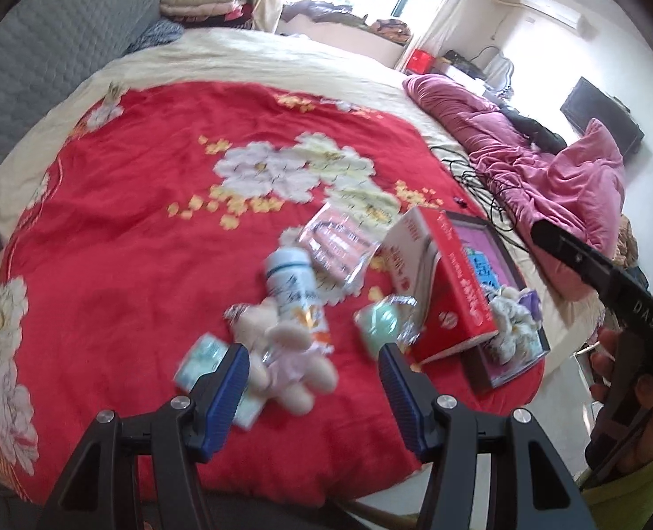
### At what distance from the camera does pixel (268, 289) appear?
Roughly 10.4 inches

### Is it pixel (140, 406) or pixel (308, 167) that's closer to the camera?
Pixel (140, 406)

### Which is closer to where the photo was taken from, pixel (280, 78) or pixel (242, 203)?
Pixel (242, 203)

